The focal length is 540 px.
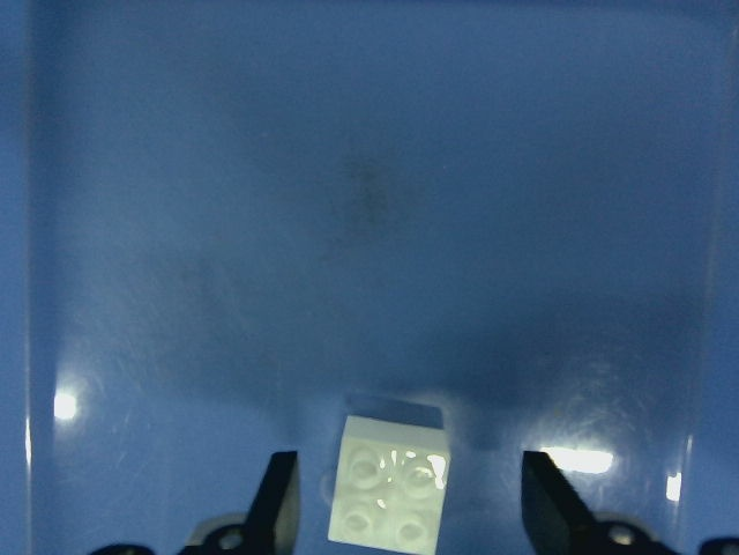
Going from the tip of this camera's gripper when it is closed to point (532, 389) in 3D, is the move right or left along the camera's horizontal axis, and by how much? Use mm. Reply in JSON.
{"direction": "right", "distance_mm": 39}

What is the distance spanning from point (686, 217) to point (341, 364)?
11.8cm

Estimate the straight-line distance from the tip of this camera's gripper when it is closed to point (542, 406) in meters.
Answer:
0.047

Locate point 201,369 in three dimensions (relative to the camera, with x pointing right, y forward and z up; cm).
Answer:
(-5.7, 17.8, -3.0)

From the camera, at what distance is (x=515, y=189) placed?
0.549 feet

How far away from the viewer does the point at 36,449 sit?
0.183 metres

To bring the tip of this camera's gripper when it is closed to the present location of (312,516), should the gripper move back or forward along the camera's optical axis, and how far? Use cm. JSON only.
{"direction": "back", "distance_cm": 4.3}

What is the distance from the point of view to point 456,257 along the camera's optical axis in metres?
0.170

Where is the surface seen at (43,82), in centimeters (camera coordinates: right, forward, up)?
(-10.6, 17.1, 6.3)

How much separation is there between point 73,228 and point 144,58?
60 mm

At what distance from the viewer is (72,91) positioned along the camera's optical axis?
0.172 m

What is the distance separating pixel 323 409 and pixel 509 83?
0.119 metres

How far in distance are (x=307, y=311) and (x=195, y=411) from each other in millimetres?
51

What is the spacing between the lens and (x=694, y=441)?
17.0cm

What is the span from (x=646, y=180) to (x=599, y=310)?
4.2 centimetres

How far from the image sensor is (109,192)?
0.174 meters

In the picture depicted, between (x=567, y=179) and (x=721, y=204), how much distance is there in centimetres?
4.7

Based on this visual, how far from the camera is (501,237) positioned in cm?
16.9

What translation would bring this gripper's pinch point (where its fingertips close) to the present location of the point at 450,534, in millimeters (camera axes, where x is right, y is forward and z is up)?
(14, 20, -28)

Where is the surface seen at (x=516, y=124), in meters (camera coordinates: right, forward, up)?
(0.045, 0.166, 0.048)

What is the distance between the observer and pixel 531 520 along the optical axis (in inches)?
4.58

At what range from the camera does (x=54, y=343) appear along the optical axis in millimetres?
179
